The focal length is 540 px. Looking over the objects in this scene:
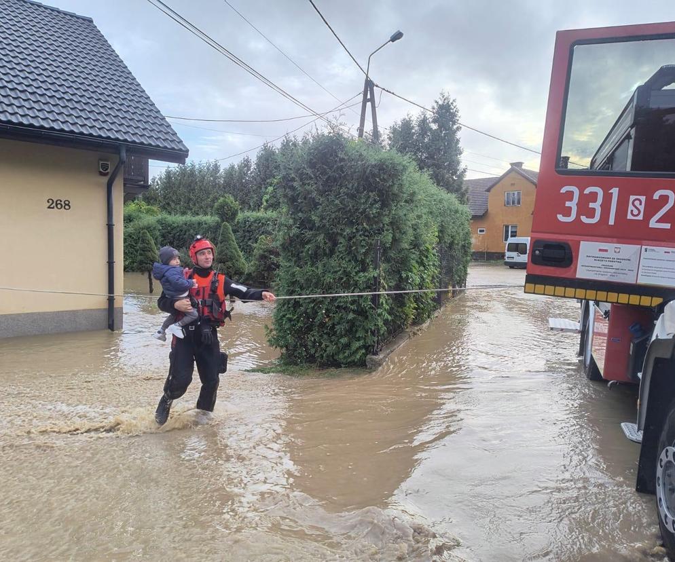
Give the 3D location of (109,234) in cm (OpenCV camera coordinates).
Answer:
(-414, -85, 973)

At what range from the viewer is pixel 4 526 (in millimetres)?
3168

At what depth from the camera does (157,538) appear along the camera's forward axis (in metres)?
3.03

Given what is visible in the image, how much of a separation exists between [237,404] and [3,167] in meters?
6.05

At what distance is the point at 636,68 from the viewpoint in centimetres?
397

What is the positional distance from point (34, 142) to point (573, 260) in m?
8.47

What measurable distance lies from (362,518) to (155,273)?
104 inches

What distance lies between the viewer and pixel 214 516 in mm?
3293

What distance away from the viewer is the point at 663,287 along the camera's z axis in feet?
12.2

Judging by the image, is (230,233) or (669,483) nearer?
(669,483)

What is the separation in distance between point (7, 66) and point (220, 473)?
29.8 feet

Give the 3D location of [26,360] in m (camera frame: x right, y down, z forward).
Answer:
(-4.40, 1.12, 7.59)

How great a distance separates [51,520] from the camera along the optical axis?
3.24 m

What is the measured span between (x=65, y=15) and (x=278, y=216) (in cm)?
859

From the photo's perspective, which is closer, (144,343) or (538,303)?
(144,343)

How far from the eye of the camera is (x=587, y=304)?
23.9 ft

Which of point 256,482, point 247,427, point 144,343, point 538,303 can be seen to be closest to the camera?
point 256,482

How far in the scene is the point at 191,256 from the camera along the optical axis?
487cm

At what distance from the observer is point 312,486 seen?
374 cm

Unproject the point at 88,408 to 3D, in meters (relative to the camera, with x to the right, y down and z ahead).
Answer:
(-2.56, 1.32, 5.50)

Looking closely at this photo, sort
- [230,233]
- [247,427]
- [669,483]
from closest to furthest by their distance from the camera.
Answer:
[669,483] → [247,427] → [230,233]

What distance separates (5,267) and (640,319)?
895 centimetres

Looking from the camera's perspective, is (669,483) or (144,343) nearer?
(669,483)
